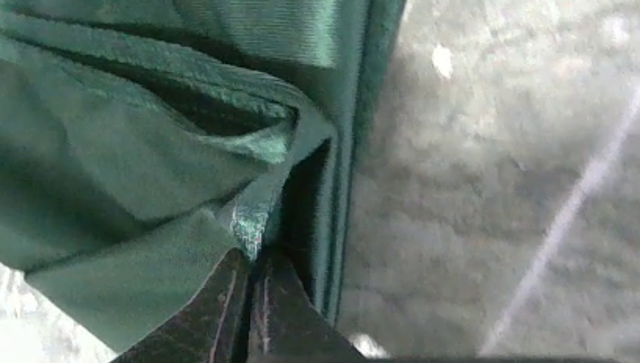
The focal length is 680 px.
Between pixel 277,255 and pixel 129,293, the one closer to the camera is pixel 277,255.
Depth-wise, of pixel 39,44 and pixel 320,280, the nearer is pixel 320,280.
Pixel 451,39 and pixel 39,44 are 5 inches apart.
The distance from the camera to pixel 451,39 is 5 inches.
